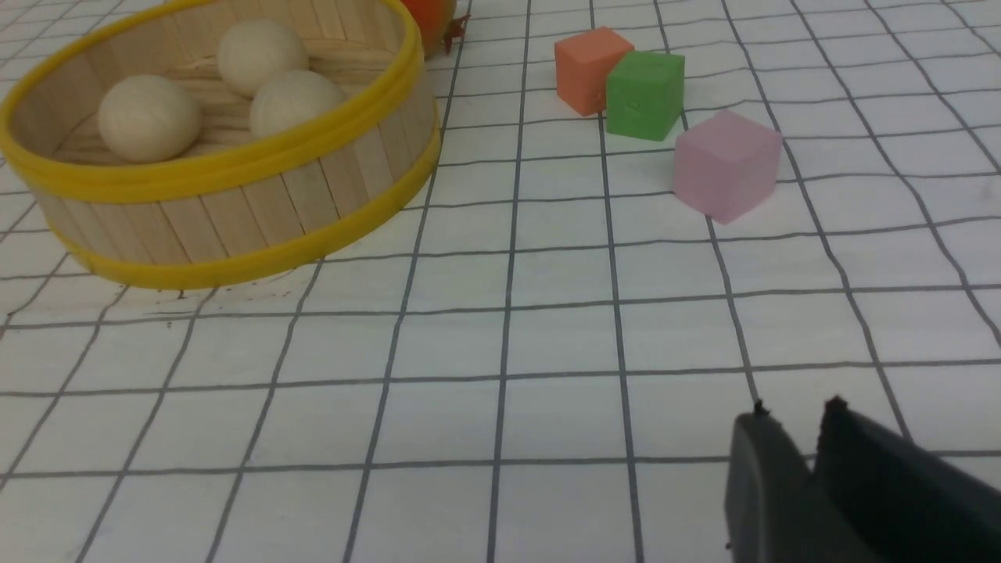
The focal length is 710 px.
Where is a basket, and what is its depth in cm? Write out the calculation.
Pixel: (235, 211)
Edge pixels: (28, 186), (430, 85)
Size in the image = √((430 − 28)² + (186 − 85)²) = 414 px
True size ≈ 20.0 cm
Distance = focal length × true size / size in the image = 710 × 20.0 / 414 = 34.3 cm
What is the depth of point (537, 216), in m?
0.36
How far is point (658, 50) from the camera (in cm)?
46.4
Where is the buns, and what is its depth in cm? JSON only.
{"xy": [149, 117], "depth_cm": 37.1}
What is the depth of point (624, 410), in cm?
26.5
